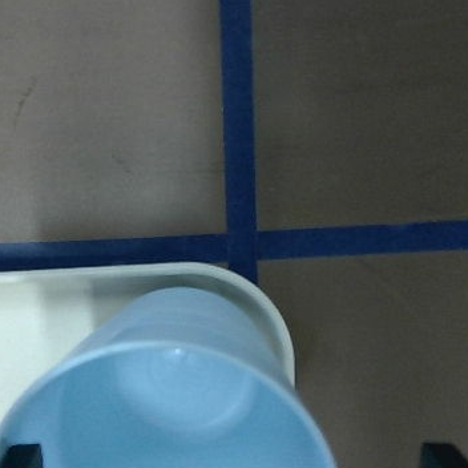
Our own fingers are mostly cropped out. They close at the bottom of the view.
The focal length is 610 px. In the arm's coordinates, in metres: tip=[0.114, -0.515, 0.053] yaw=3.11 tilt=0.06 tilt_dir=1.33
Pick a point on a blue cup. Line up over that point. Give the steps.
Blue cup: pixel (181, 442)
Where the gripper would land: (227, 379)
Offset right in the image ≈ -0.016 m
Offset up in the image ≈ -0.021 m
Image right, in the arm's axes = (cos(yaw), sin(yaw)) = (cos(3.11), sin(3.11)) = (-1.000, 0.032)
Image up, in the arm's axes = (-sin(yaw), cos(yaw)) = (-0.032, -1.000)
Move = offset right × image right + offset up × image up = -0.016 × (-1.000, 0.032) + (-0.021) × (-0.032, -1.000) = (0.017, 0.020) m
Goal = tip + move = (0.114, -0.515) + (0.017, 0.020) = (0.131, -0.495) m
Distance to move = √(0.017² + 0.020²) = 0.026 m
Lined up already (within 0.02 m)? 0.026 ≥ 0.02, so no
